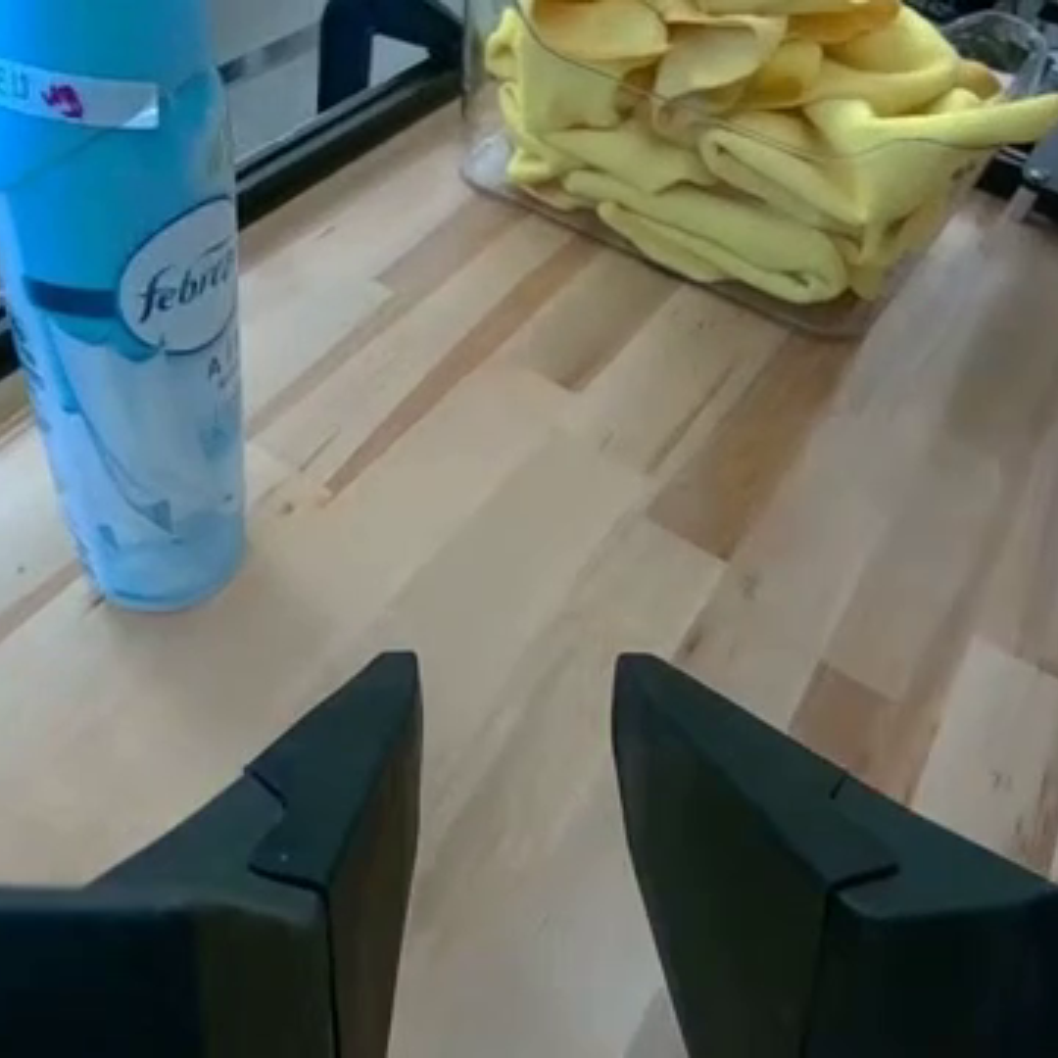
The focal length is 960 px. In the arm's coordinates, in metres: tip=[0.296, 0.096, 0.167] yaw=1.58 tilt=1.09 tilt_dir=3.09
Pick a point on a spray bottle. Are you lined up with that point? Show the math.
Spray bottle: pixel (121, 295)
Going straight down, the gripper lands: below the image
Error right in the image: about -0.080 m
Error up in the image: about 0.128 m
Image right, in the arm's axes = (cos(yaw), sin(yaw)) = (cos(1.58), sin(1.58)) = (-0.009, 1.000)
Image up, in the arm's axes = (-sin(yaw), cos(yaw)) = (-1.000, -0.009)
Move = error right * image right + error up * image up = -0.080 * (-0.009, 1.000) + 0.128 * (-1.000, -0.009) = (-0.127, -0.081) m
Target = tip + move = (0.296, 0.096) + (-0.127, -0.081) = (0.169, 0.015) m
Length of the move = sqrt((-0.127)^2 + (-0.081)^2) = 0.151 m
Lined up (within 0.02 m)? 0.151 >= 0.02, so no
